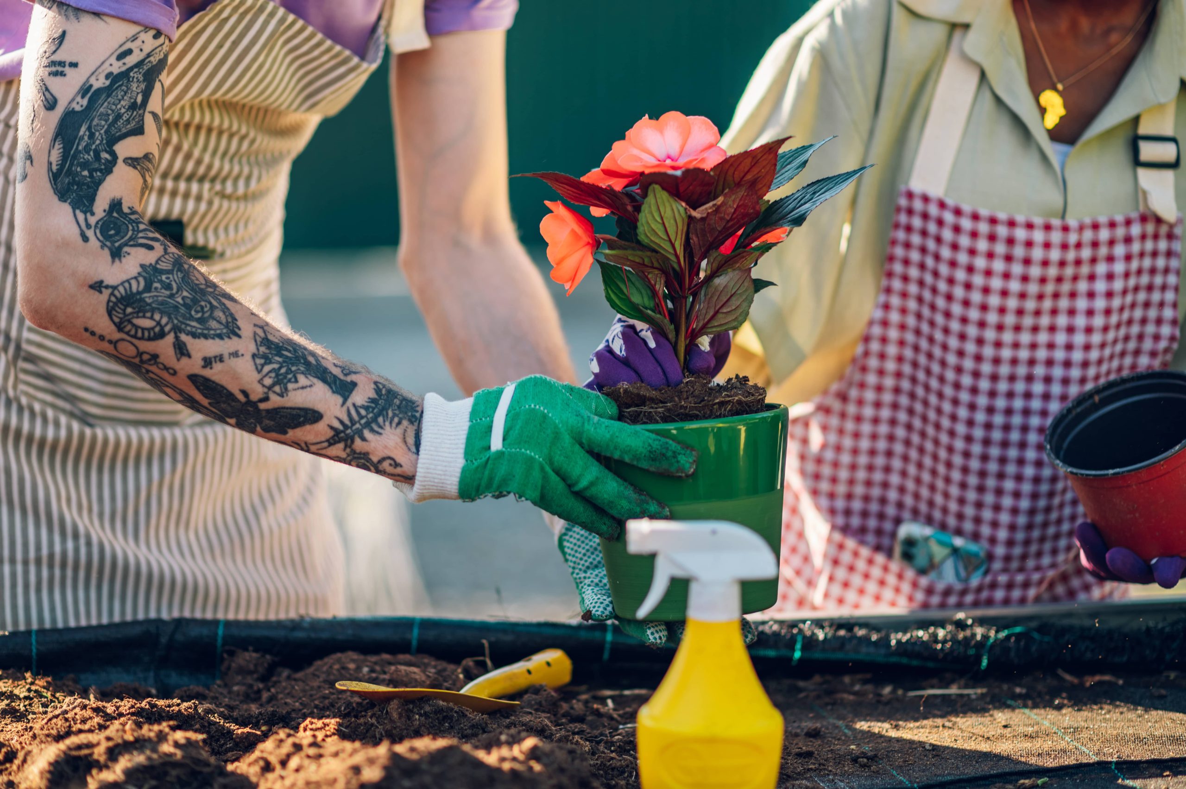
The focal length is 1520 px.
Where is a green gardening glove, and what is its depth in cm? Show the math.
Pixel: (542, 453)
Edge pixels: (421, 437), (689, 472)
Size in pixels = sqrt((689 - 421)^2 + (472 - 437)^2) = 270 px
Real size: about 19.8 cm
Depth = focal length * real size / size in pixels = 1520 * 19.8 / 270 = 111.5 cm
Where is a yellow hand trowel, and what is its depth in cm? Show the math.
Pixel: (484, 684)
Edge pixels: (339, 690), (572, 673)
Size in pixels = sqrt((572 - 339)^2 + (690 - 673)^2) = 234 px
Real size: about 18.8 cm
Depth = focal length * real size / size in pixels = 1520 * 18.8 / 234 = 122.1 cm
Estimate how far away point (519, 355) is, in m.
1.498
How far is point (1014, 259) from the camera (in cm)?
156.6
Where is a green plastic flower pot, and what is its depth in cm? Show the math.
Pixel: (708, 496)
Edge pixels: (625, 615), (782, 406)
Size in pixels = sqrt((782 - 625)^2 + (615 - 406)^2) = 261 px
Real size: about 18.3 cm
Depth = focal length * real size / size in pixels = 1520 * 18.3 / 261 = 106.6 cm
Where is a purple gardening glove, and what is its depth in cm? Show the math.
Pixel: (651, 357)
Edge pixels: (589, 360), (728, 354)
Size in pixels = sqrt((728 - 589)^2 + (360 - 354)^2) = 139 px
Real size: about 10.5 cm
Depth = focal length * real size / size in pixels = 1520 * 10.5 / 139 = 114.8 cm
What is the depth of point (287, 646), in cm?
132.2
